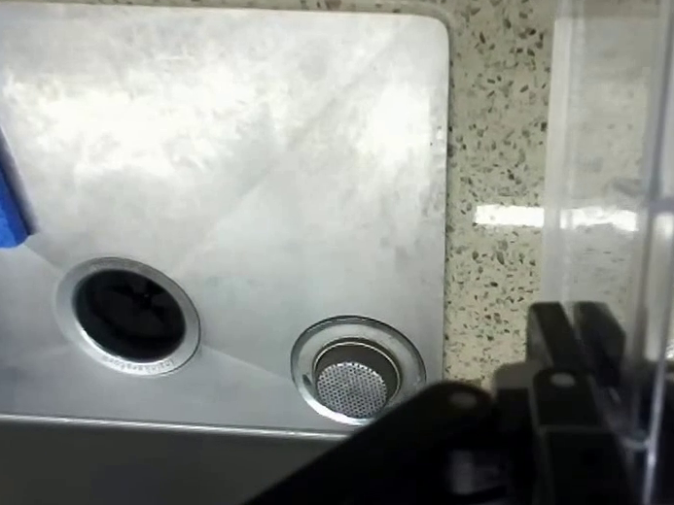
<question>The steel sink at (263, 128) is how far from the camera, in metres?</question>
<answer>0.503 metres</answer>
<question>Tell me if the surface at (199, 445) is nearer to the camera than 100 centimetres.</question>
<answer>yes</answer>
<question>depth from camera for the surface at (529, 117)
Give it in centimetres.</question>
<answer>30.1 centimetres</answer>
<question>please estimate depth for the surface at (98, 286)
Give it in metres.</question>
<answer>0.600 metres</answer>
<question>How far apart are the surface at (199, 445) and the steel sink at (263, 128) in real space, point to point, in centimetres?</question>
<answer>29.5 centimetres</answer>
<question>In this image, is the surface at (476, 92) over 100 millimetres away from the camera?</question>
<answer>yes</answer>
